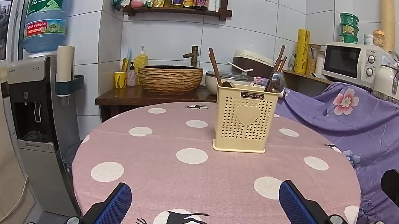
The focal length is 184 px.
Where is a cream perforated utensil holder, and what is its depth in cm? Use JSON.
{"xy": [244, 117], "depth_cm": 40.9}
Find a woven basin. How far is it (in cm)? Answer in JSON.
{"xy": [170, 79], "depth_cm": 88.5}
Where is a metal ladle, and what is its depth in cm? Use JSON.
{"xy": [278, 80], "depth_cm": 38.6}
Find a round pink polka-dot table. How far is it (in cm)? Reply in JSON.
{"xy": [176, 183], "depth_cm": 31.7}
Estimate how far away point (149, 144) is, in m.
0.438
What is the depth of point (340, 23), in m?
0.835
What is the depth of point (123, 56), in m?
1.170
